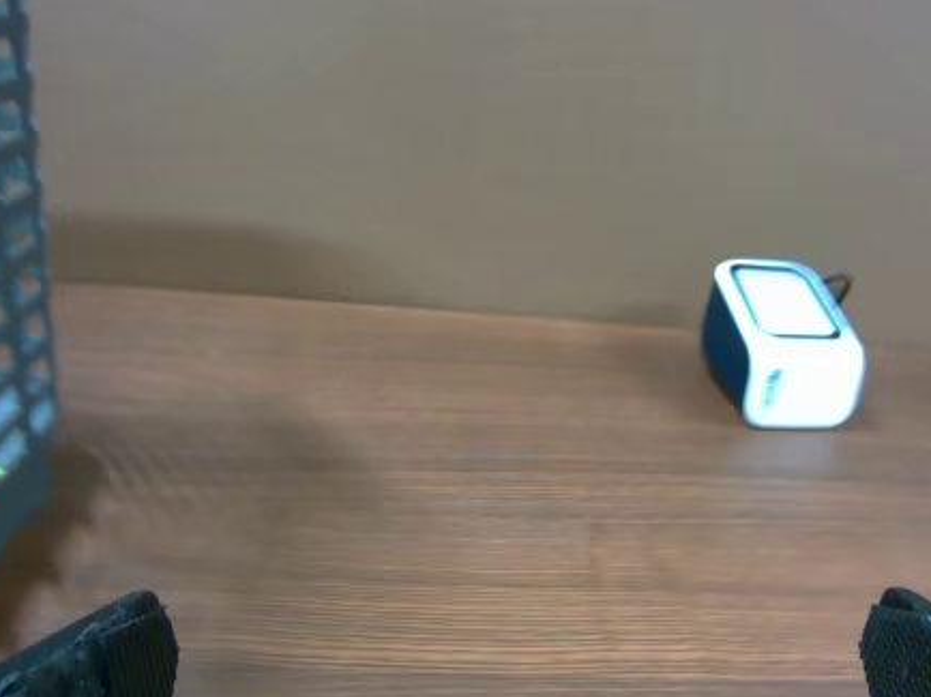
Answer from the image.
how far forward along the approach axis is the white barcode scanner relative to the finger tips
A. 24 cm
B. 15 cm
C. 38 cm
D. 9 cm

C

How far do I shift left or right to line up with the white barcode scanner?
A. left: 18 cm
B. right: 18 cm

B

